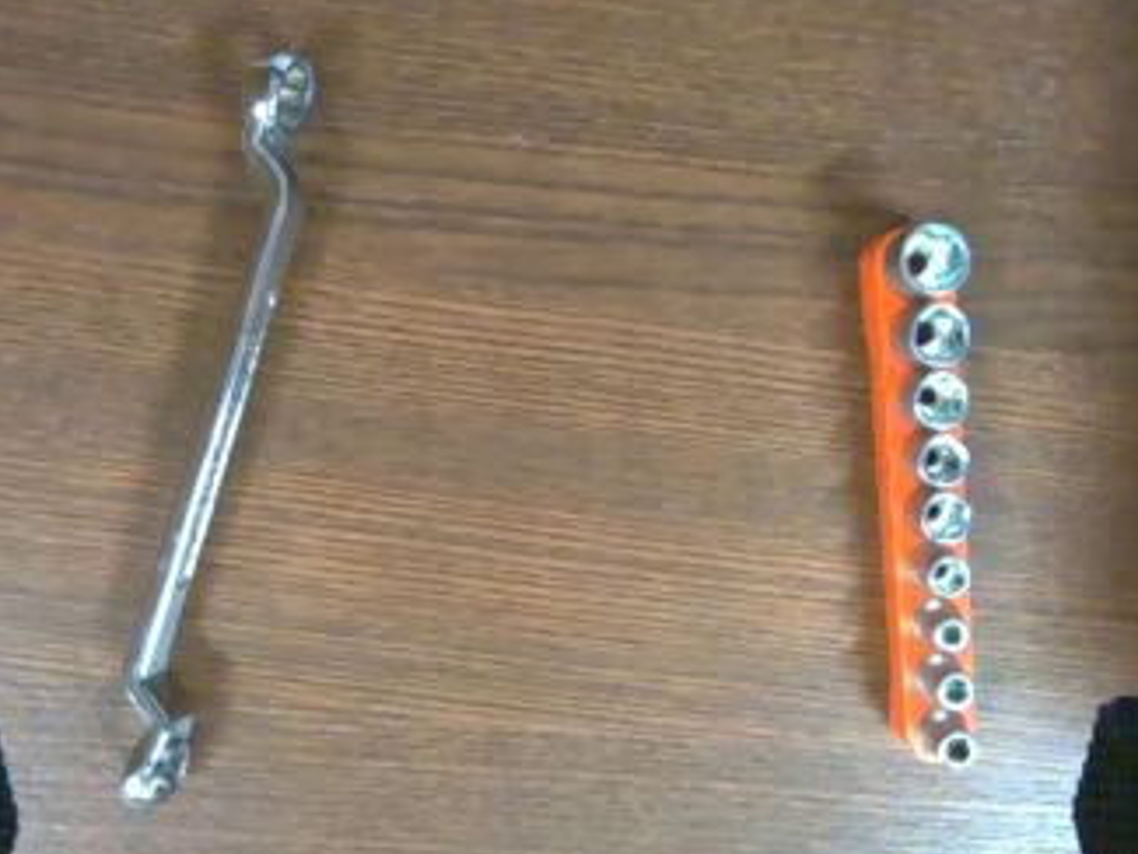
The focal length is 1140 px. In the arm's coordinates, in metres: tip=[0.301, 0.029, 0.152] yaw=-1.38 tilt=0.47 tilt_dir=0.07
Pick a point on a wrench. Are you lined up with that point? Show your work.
Wrench: pixel (281, 110)
Going straight down, the gripper lands at: (502, 521)
Error right in the picture ≈ -0.050 m
Error up in the picture ≈ 0.090 m
Picture right, in the arm's axes = (cos(yaw), sin(yaw)) = (cos(-1.38), sin(-1.38)) = (0.190, -0.982)
Picture up, in the arm's axes = (-sin(yaw), cos(yaw)) = (0.982, 0.190)
Move = error right * picture right + error up * picture up = -0.050 * (0.190, -0.982) + 0.090 * (0.982, 0.190) = (0.079, 0.066) m
Target = tip + move = (0.301, 0.029) + (0.079, 0.066) = (0.380, 0.095) m
Length of the move = sqrt(0.079^2 + 0.066^2) = 0.103 m
Lined up (within 0.02 m)? 0.103 >= 0.02, so no
